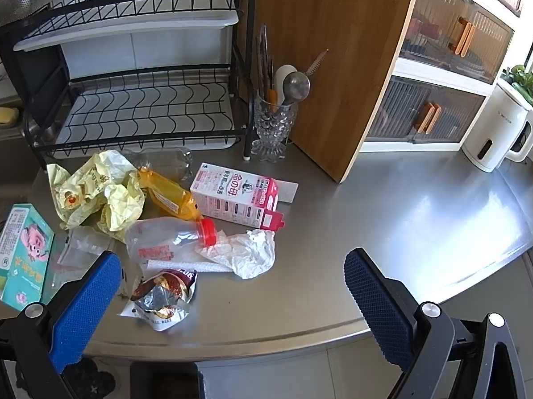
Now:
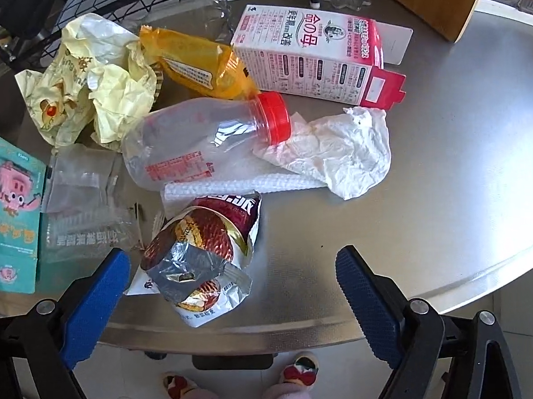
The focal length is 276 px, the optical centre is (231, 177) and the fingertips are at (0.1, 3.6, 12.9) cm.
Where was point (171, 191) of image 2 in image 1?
[151, 264]
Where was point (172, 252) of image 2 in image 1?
[151, 291]
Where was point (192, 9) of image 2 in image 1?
[169, 156]
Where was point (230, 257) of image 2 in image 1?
[180, 296]
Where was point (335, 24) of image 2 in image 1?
[249, 182]
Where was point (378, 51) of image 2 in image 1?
[272, 198]
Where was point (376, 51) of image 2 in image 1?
[271, 198]
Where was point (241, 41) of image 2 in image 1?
[196, 188]
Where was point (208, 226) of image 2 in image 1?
[171, 280]
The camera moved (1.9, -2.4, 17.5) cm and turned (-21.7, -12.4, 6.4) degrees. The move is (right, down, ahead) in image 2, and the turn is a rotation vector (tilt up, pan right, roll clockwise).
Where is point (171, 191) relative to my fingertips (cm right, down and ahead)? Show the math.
In image 1: (151, 264)
Lens distortion: too large to triangulate
Depth by eye ~ 19.4 cm
Right of the camera = (x - centre x) * depth / focal length = (171 - 231) * 19.4 / 276 = -4.2 cm
Down from the camera = (y - centre y) * depth / focal length = (191 - 177) * 19.4 / 276 = 1.0 cm
Offset = (right, down, depth) - fingertips = (-4.2, 1.0, 19.4) - (0.1, 3.6, 12.9) = (-4.3, -2.6, 6.5) cm
Would closing now pinch that exact spot? no
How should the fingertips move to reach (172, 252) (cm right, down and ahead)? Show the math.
In image 1: (151, 291)
Lens distortion: too large to triangulate
Depth by eye ~ 14.6 cm
Right of the camera ~ -3.2 cm
Down from the camera ~ 4.2 cm
Offset = (right, down, depth) - fingertips = (-3.2, 4.2, 14.6) - (0.1, 3.6, 12.9) = (-3.3, 0.6, 1.7) cm
Would closing now pinch that exact spot? maybe
